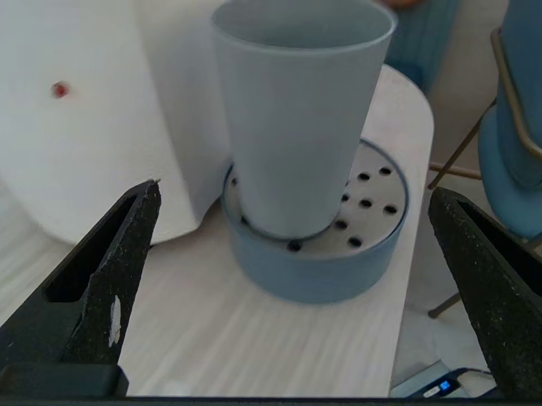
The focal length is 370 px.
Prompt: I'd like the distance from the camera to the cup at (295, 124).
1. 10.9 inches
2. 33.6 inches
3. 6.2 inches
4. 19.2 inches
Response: 3

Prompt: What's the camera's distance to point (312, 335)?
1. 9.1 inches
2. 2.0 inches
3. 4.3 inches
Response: 1

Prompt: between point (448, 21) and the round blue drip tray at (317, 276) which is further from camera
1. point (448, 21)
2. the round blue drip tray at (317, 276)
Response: 1

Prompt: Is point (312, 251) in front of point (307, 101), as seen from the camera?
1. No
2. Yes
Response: 1

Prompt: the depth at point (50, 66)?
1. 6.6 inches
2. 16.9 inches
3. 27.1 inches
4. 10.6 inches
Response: 1

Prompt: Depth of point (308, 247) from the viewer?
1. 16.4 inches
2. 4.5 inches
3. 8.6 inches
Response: 3

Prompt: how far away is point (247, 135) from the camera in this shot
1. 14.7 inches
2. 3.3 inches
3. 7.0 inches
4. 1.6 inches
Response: 3

